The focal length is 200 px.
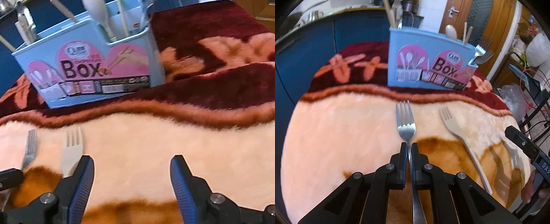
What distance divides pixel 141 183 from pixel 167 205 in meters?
0.030

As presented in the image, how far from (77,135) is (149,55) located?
125mm

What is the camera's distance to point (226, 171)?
0.139 meters

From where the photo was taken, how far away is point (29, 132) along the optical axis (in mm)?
269

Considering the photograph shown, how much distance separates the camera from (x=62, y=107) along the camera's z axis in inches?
11.35

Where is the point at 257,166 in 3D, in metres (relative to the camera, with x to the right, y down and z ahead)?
(0.092, 0.042, 0.130)

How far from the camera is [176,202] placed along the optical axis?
0.445 feet

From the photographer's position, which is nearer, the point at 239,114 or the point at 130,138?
the point at 239,114

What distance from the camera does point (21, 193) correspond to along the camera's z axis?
18.7 centimetres

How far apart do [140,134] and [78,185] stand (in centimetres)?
11.2

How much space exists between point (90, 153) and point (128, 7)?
186mm

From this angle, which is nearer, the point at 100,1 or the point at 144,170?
the point at 144,170

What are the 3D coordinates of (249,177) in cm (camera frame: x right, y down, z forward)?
(8.3, 4.9, 12.7)

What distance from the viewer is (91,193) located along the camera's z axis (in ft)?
0.539

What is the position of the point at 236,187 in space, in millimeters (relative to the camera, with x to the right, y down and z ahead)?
(72, 55, 126)

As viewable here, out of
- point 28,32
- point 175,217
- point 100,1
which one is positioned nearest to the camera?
point 175,217

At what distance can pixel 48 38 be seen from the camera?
21.2cm

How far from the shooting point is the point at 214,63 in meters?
0.262

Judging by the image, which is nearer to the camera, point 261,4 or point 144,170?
point 144,170

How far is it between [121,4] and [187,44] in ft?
0.409

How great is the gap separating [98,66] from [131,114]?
0.231 ft

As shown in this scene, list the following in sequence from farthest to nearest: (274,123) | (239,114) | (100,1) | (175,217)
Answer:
1. (100,1)
2. (239,114)
3. (274,123)
4. (175,217)

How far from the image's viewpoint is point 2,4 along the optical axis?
84.8cm
